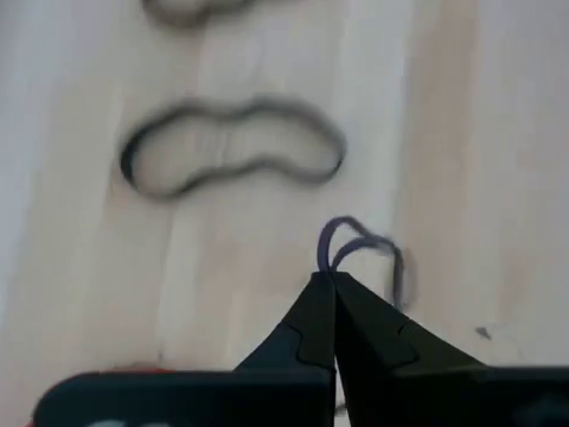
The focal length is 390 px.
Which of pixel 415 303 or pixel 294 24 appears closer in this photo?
pixel 415 303

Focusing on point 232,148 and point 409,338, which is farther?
point 232,148

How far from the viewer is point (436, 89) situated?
26.3 cm

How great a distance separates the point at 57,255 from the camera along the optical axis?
0.249 m

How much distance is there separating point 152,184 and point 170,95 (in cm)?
6.3

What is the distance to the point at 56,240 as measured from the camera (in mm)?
251

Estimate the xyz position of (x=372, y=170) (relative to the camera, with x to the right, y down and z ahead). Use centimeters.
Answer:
(5.9, -2.9, 25.5)

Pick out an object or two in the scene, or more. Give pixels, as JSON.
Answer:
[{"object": "small dark rubber band", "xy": [357, 242]}]

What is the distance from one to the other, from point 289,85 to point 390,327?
8.78 inches

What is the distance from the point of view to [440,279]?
0.800 feet

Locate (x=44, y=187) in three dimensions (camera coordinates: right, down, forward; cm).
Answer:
(-15.9, -1.7, 25.5)

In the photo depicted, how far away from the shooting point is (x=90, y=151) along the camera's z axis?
10.19 inches

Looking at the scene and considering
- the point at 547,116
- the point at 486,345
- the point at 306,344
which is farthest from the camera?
the point at 547,116

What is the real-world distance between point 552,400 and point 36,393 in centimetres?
28.6

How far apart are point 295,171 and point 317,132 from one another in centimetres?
3.1

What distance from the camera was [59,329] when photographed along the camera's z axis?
0.796 ft

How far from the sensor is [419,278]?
0.244 m

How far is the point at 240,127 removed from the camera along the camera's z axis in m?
0.260
